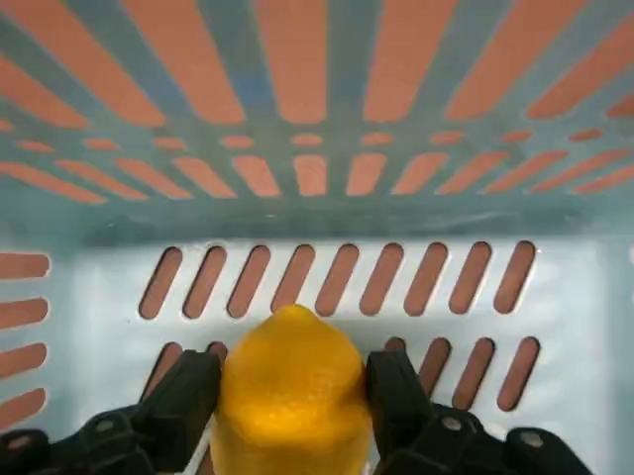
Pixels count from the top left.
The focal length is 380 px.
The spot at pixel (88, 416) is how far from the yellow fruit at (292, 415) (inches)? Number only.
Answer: 5.0
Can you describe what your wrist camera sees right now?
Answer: I'm looking into a plastic basket with rows of slots in its base and sides, and a brownish-orange surface shows through the openings. At the bottom of the view, a rounded, lemon-like object sits between my two dark gripper fingers.
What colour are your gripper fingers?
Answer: My gripper fingers are black.
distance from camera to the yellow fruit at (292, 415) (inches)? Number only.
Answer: 4.6
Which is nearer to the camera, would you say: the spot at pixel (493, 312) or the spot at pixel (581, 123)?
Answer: spot at pixel (581, 123)
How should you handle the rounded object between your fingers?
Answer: I should hold it gently but firmly from both sides so that it doesn't get squashed or slip.
